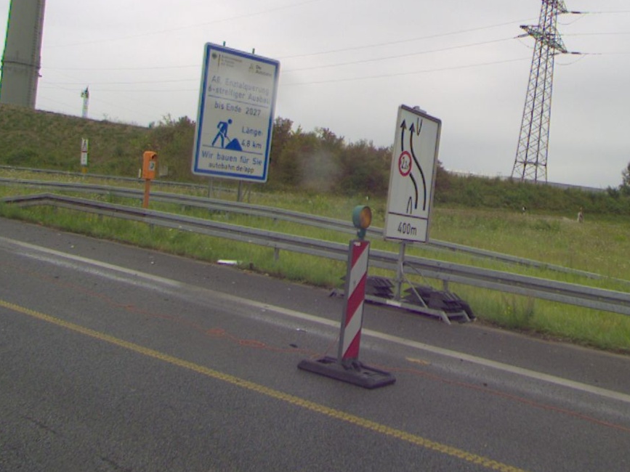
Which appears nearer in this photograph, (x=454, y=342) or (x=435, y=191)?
(x=454, y=342)

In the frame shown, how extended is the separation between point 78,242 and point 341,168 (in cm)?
5130

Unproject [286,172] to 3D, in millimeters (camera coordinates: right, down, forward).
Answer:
(-2357, -5423, 63742)

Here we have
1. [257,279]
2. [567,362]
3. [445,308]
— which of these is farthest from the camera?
[257,279]

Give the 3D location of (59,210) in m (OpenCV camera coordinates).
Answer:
(-6.56, -0.64, 19.42)

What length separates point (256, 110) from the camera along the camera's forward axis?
25.1 metres

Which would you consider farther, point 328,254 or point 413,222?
point 328,254

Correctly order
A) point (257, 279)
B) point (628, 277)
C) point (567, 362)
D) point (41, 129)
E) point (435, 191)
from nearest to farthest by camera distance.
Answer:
point (567, 362) < point (435, 191) < point (257, 279) < point (628, 277) < point (41, 129)

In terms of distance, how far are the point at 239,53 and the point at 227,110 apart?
190 centimetres

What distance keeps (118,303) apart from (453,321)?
4715 millimetres

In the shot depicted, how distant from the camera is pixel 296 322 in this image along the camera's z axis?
8.90 m

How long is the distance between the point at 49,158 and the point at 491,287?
56761 mm

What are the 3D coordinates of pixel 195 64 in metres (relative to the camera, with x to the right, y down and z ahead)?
(-3.83, -5.38, 23.63)

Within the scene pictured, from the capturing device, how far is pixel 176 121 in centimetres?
6923

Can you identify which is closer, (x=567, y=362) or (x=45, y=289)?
(x=567, y=362)

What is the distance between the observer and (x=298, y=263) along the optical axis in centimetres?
1480

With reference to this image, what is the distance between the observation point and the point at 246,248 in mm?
15955

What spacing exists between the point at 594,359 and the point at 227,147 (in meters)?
17.7

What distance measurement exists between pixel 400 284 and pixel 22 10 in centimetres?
7902

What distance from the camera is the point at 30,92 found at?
82.0 m

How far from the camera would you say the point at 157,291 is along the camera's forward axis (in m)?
9.91

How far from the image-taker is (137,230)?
1766 cm

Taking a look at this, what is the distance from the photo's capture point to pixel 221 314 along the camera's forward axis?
29.2 ft
